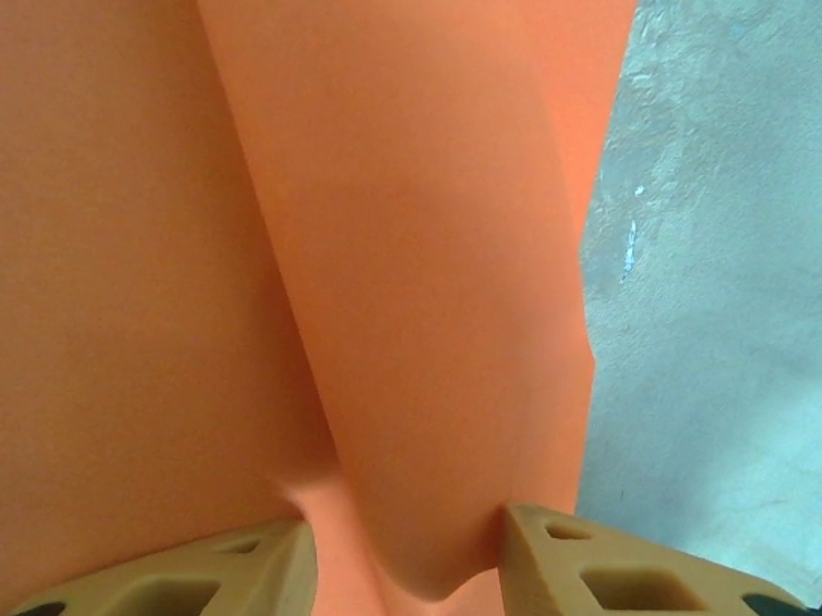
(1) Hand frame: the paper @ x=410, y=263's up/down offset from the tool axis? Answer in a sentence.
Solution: On the wrist cam picture, the paper @ x=410, y=263 is away from where the fingers aim, vertically, by 4.5 cm up.
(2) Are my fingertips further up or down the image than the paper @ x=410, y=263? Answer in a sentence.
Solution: The fingertips are further down in the image.
